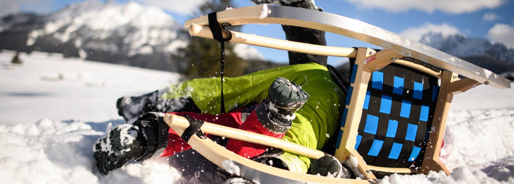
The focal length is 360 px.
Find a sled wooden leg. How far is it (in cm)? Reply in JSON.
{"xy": [354, 115], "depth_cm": 105.2}
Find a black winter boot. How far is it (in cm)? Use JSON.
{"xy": [153, 105], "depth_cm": 144.3}
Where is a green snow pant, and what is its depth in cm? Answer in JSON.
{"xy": [256, 91], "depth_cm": 133.6}
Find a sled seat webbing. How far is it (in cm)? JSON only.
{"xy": [396, 116], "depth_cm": 112.5}
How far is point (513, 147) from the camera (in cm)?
147.2
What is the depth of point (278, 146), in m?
0.957
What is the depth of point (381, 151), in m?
1.127
